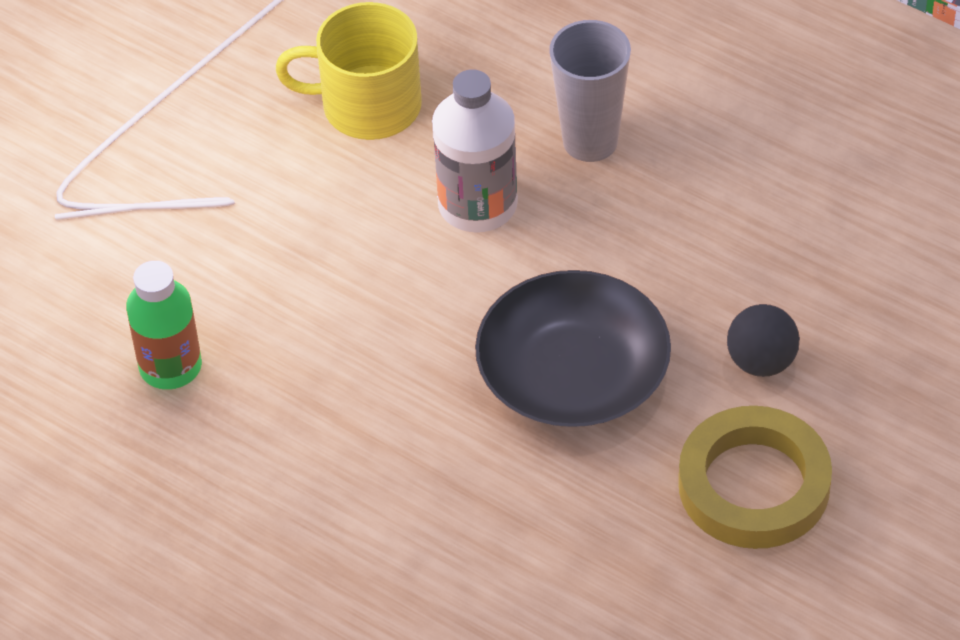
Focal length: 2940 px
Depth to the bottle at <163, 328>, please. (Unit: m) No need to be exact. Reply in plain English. The camera is 2.3 metres from the bottle at <163, 328>.
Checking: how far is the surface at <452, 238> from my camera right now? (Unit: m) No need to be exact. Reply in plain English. Roughly 2.4 metres from the viewpoint.
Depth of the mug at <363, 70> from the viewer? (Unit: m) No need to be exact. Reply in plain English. Roughly 2.5 metres from the viewpoint.
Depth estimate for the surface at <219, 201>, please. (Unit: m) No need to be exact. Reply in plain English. Maybe 2.4 metres.
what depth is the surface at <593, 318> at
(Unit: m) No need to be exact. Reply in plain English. It's about 2.3 metres away.
